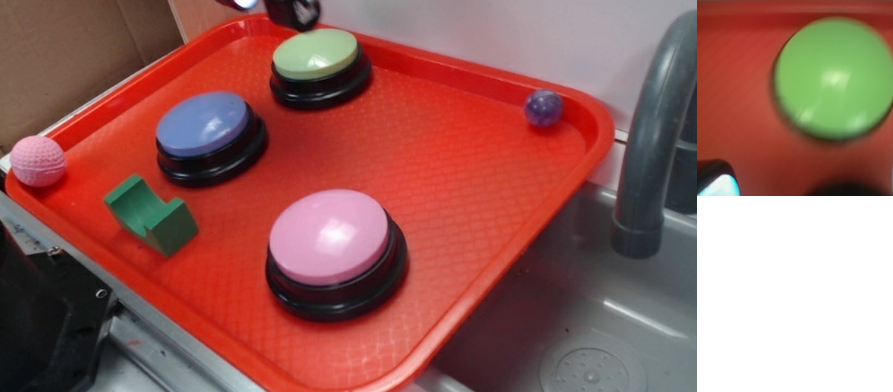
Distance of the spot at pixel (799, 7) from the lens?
Somewhere near 14.3cm.
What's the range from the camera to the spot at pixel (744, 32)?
The camera is 14.8cm from the spot at pixel (744, 32).
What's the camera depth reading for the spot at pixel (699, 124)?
14.9cm from the camera.
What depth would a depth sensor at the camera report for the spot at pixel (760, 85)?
The depth is 14.6cm.
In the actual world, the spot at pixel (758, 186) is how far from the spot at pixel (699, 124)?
That's roughly 5.9cm.
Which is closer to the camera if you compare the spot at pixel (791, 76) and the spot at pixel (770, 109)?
Going with the spot at pixel (791, 76).
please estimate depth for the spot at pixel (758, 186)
14.1cm from the camera.
